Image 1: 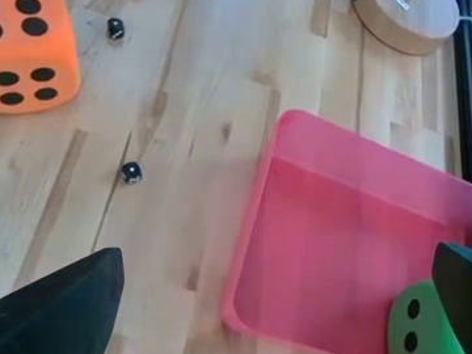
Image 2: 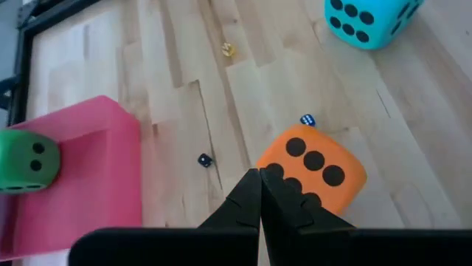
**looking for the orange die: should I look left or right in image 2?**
right

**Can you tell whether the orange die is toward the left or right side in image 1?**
left

